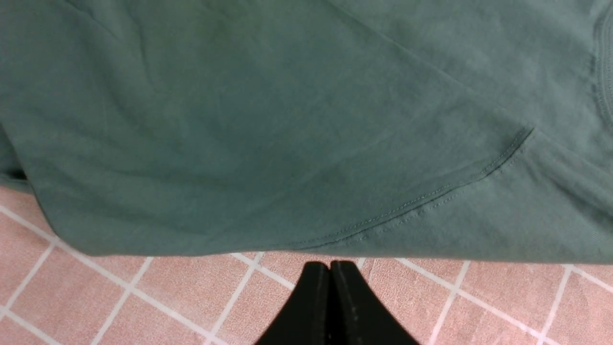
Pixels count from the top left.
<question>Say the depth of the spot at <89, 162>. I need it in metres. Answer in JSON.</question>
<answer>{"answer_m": 0.230}</answer>
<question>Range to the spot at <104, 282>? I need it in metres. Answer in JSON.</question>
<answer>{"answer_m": 0.217}</answer>
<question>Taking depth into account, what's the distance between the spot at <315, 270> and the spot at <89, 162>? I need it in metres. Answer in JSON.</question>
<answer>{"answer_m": 0.174}</answer>
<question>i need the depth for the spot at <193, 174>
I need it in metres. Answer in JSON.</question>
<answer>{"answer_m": 0.231}</answer>
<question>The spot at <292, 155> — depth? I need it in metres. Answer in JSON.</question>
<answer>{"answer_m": 0.236}</answer>
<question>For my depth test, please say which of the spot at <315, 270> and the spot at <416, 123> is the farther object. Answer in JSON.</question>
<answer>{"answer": "spot at <416, 123>"}</answer>
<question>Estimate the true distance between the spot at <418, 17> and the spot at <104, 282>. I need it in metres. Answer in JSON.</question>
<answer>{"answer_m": 0.229}</answer>
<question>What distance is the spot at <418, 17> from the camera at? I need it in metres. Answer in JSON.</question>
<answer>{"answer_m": 0.263}</answer>
